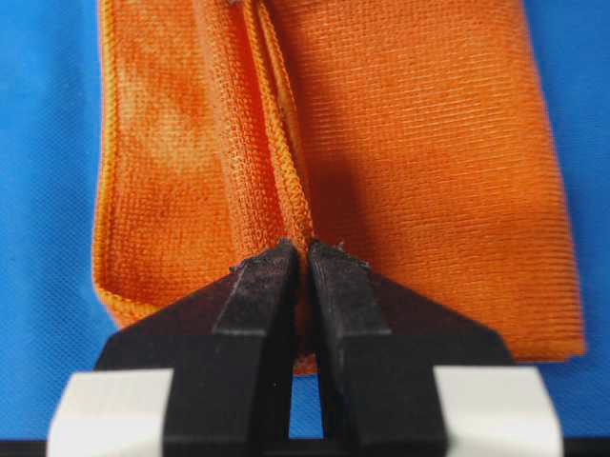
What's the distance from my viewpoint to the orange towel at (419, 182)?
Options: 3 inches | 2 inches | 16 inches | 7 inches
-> 7 inches
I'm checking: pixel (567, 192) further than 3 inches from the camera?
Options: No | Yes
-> Yes
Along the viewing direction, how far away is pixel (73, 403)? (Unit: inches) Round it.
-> 3 inches
